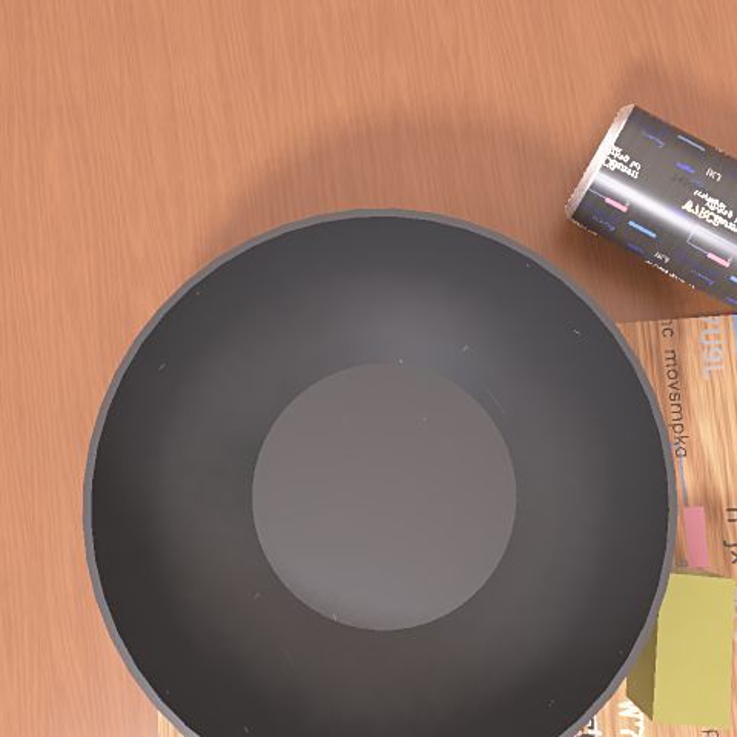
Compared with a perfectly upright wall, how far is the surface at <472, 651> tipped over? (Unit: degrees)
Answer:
approx. 47°
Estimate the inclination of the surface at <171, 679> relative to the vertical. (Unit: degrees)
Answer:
approx. 16°
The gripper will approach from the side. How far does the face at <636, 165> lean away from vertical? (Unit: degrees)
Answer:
approx. 80°
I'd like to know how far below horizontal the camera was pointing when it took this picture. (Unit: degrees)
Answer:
approx. 82°
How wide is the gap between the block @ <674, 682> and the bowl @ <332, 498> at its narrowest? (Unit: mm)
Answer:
approx. 17 millimeters
